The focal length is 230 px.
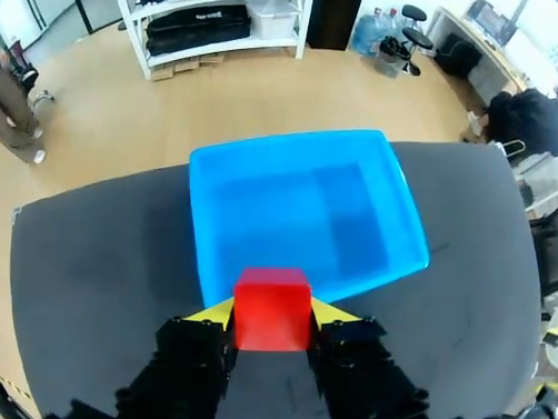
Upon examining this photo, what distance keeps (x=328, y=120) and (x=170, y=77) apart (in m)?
1.07

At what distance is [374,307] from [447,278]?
0.14 meters

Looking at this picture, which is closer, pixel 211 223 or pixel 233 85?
pixel 211 223

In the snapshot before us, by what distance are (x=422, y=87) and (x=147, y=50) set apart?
2.16 metres

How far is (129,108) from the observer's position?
3.850 feet

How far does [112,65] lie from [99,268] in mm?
2058

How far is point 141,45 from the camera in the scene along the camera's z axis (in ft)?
3.38

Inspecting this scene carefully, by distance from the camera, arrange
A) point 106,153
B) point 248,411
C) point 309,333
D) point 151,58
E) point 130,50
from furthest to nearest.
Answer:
point 130,50 → point 151,58 → point 106,153 → point 248,411 → point 309,333

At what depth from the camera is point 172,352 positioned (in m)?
0.07

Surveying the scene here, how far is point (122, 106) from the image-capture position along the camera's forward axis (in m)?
1.18

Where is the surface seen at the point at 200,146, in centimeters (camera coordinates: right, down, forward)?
(-39.5, -32.3, 111.1)

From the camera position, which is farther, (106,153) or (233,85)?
(233,85)

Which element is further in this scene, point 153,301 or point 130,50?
point 130,50

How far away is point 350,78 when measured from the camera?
4.630 feet

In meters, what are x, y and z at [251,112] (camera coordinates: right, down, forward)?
(-0.147, -0.533, 1.207)

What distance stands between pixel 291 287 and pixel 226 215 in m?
0.19

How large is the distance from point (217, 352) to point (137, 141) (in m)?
1.35

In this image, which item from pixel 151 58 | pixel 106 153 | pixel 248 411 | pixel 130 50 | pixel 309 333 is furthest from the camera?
pixel 130 50

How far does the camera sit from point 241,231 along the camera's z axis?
0.27m

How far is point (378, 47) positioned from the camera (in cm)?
141.6

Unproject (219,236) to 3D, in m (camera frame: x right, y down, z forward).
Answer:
(-0.068, 0.031, 0.262)

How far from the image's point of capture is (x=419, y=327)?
248mm

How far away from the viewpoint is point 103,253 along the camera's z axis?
24.4 cm
